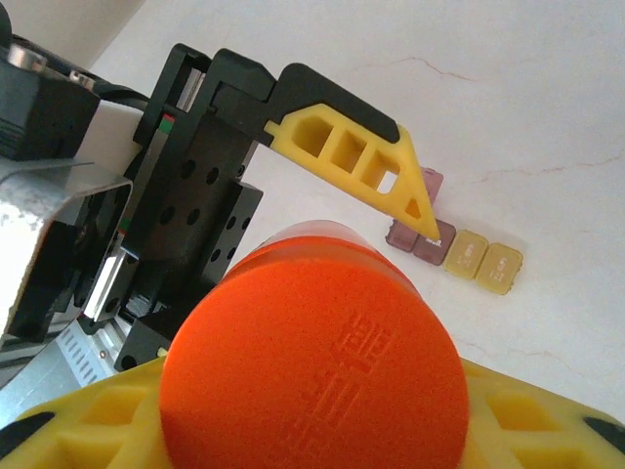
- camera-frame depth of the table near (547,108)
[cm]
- 36.1 cm from the camera.
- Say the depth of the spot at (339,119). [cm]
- Maybe 11.1 cm.
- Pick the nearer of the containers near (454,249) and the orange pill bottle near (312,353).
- The orange pill bottle, by the look of it.
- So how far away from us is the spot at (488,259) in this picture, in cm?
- Its depth is about 33.1 cm.
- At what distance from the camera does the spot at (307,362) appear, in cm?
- Close to 6.1 cm.
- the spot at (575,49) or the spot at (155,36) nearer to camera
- Should be the spot at (575,49).
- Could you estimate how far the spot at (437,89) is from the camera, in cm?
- It's 40.0 cm away.
